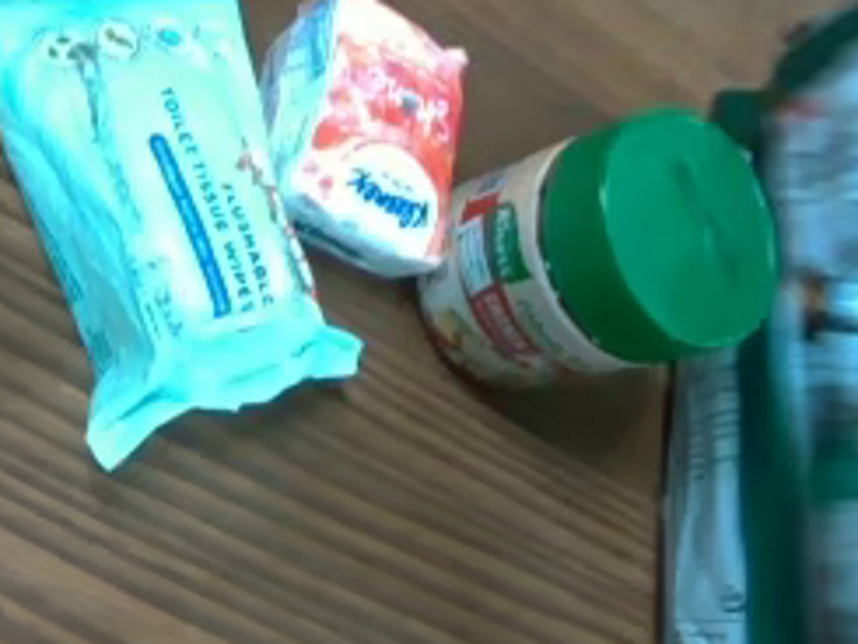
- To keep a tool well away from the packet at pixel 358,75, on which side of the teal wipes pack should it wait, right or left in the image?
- left
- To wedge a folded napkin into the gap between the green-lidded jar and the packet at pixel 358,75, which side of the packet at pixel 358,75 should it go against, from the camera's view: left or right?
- right
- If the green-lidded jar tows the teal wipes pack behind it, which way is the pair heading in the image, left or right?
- right
